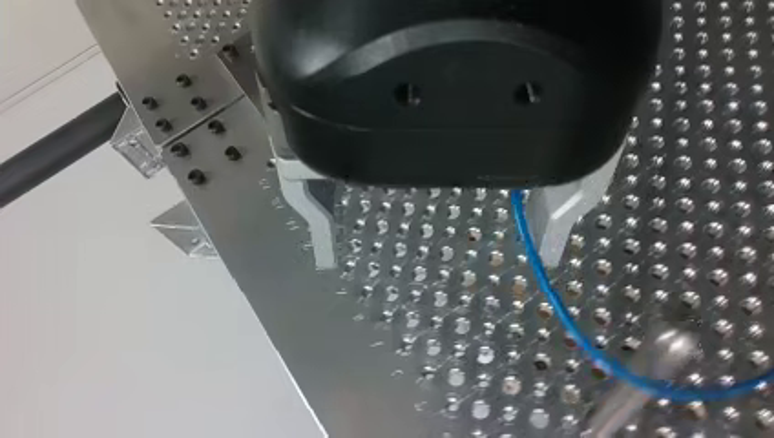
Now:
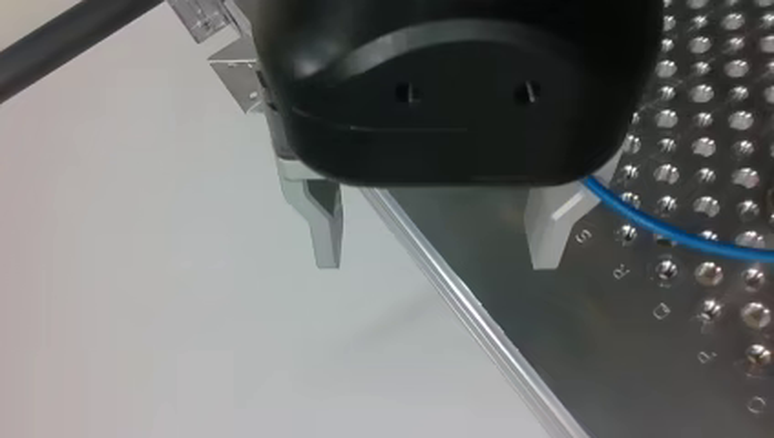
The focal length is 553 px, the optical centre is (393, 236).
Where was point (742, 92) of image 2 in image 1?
[574, 310]
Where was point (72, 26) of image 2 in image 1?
[29, 165]
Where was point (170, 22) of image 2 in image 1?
[121, 161]
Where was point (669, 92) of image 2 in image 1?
[519, 305]
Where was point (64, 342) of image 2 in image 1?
out of view
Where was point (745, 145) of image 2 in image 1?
[571, 362]
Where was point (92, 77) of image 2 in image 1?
[48, 215]
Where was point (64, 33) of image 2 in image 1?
[22, 171]
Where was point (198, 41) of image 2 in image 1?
[146, 180]
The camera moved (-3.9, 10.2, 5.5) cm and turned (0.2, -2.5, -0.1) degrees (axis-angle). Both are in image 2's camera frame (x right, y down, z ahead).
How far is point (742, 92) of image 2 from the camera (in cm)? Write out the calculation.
In image 1: (574, 310)
Lens distortion: small
Corrected for the turn = (574, 310) rotated by (-0.2, 2.5, 0.1) degrees = (601, 313)
Disparity in y = 313 − 92 = 221 px
Pixels from centre = 313 − 236 = 77 px
Depth = (focal length × move down − pixels from centre × move ahead) ÷ disparity = (553 × 10.2 − 77 × 5.5) ÷ 221 = (5640.6 − 423.5) ÷ 221 = 5217.1 ÷ 221 = 23.6 cm
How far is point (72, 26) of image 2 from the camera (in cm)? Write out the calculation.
In image 1: (29, 165)
Lens distortion: small
Corrected for the turn = (29, 165) rotated by (-0.2, 2.5, 0.1) degrees = (63, 168)
Disparity in y = 168 − 26 = 142 px
Pixels from centre = 168 − 236 = -68 px
Depth = (focal length × move down − pixels from centre × move ahead) ÷ disparity = (553 × 10.2 − (-68) × 5.5) ÷ 142 = (5640.6 − (-374)) ÷ 142 = 6014.6 ÷ 142 = 42.4 cm
